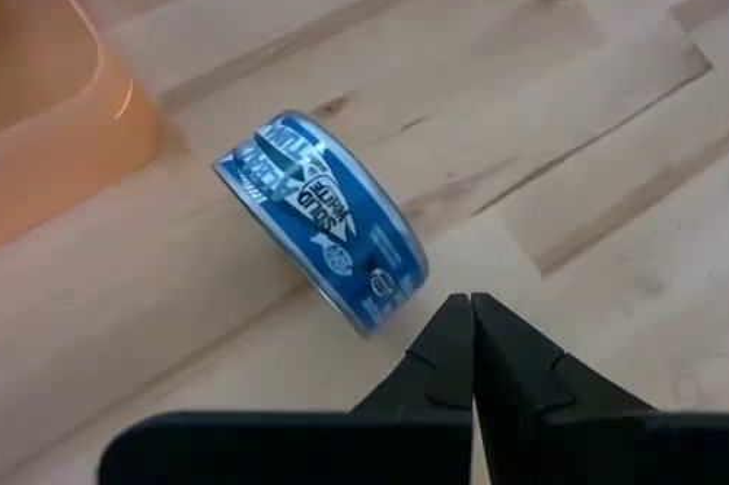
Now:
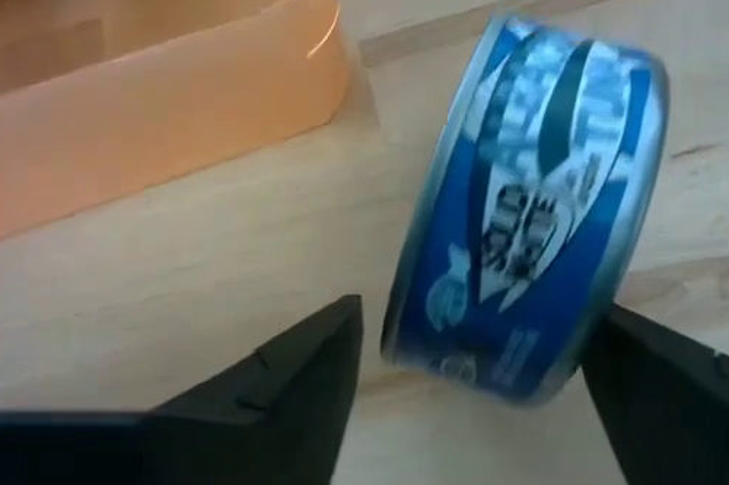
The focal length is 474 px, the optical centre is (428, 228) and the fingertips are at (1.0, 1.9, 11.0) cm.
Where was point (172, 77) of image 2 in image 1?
[18, 154]
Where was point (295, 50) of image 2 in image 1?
[106, 117]
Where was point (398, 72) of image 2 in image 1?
[197, 111]
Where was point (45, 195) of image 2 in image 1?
out of view
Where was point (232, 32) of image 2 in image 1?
[58, 116]
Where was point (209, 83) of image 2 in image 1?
[47, 152]
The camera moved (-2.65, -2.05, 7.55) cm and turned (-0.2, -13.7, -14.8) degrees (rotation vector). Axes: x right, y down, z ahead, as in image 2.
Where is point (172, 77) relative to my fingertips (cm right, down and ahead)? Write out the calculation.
Match in image 1: (18, 154)
Lens distortion: small
With the camera's turn undone = (18, 154) rotated by (0.2, 13.7, 14.8) degrees = (210, 89)
Disparity in x = 210 − 172 = 38 px
Pixels from centre = 210 − 428 = -218 px
Depth = (focal length × move right − pixels from centre × move ahead) / disparity = (474 × (-2.65) − (-218) × 7.55) / 38 = (-1256.1 − (-1645.9)) / 38 = 389.8 / 38 = 10.3 cm
Right of the camera = (x − centre x) × depth / focal length = (172 − 428) × 10.3 / 474 = -5.6 cm
Down from the camera = (y − centre y) × depth / focal length = (77 − 228) × 10.3 / 474 = -3.3 cm
From the fingertips = (right, down, depth) − fingertips = (-5.6, -3.3, 10.3) − (1.0, 1.9, 11.0) = (-6.6, -5.2, -0.7) cm
If I closed now, would that point be between the fingertips? no
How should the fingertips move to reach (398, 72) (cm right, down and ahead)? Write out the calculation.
Match in image 1: (197, 111)
Lens distortion: small
With the camera's turn undone = (197, 111) rotated by (0.2, 13.7, 14.8) degrees = (357, 81)
Disparity in x = 357 − 398 = -41 px
Pixels from centre = 357 − 428 = -71 px
Depth = (focal length × move right − pixels from centre × move ahead) / disparity = (474 × (-2.65) − (-71) × 7.55) / (-41) = (-1256.1 − (-536.05)) / (-41) = -720.05 / (-41) = 17.6 cm
Right of the camera = (x − centre x) × depth / focal length = (398 − 428) × 17.6 / 474 = -1.1 cm
Down from the camera = (y − centre y) × depth / focal length = (72 − 228) × 17.6 / 474 = -5.8 cm
From the fingertips = (right, down, depth) − fingertips = (-1.1, -5.8, 17.6) − (1.0, 1.9, 11.0) = (-2.1, -7.7, 6.6) cm
If I closed now, would that point be between the fingertips? no
